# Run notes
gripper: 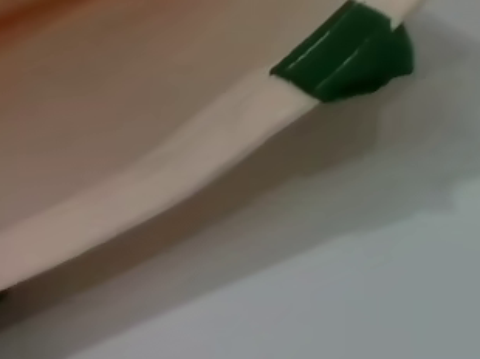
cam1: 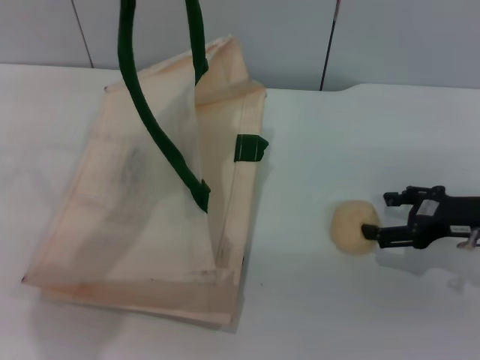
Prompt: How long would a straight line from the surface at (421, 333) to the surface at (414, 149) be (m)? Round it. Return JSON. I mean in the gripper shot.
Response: {"value_m": 0.09}

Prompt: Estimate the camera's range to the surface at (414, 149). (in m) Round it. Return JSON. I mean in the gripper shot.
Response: {"value_m": 0.35}

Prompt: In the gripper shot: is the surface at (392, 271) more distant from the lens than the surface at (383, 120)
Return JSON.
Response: {"value": false}

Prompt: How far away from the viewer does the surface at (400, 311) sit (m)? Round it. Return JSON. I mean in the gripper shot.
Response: {"value_m": 0.28}

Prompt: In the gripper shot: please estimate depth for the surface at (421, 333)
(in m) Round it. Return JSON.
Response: {"value_m": 0.27}

